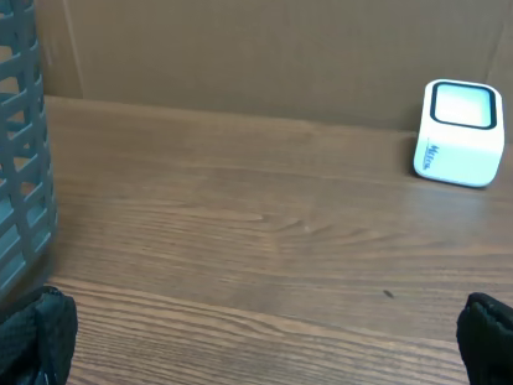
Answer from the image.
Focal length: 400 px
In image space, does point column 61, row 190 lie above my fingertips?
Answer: Yes.
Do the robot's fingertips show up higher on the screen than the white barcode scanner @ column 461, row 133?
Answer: No.
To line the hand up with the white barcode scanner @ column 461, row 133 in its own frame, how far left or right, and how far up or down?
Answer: In the tool frame, pointing the fingers straight at the white barcode scanner @ column 461, row 133 calls for a shift of 0.219 metres right and 0.087 metres down.
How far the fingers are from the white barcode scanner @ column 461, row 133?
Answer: The white barcode scanner @ column 461, row 133 lies roughly 0.419 metres from the fingertips.
